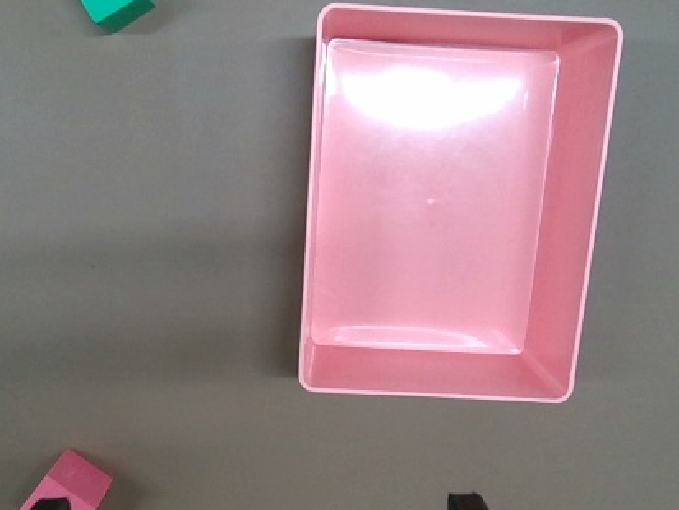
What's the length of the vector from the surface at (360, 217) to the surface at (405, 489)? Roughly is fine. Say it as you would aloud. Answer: Two hundred ninety-seven millimetres
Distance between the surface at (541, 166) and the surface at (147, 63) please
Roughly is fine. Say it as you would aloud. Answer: Three hundred ninety millimetres
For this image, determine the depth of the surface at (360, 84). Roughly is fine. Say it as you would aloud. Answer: Six hundred six millimetres
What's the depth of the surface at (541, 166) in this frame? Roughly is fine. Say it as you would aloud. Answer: Six hundred twenty-seven millimetres
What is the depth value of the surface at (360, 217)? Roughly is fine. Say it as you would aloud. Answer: Six hundred twenty-nine millimetres
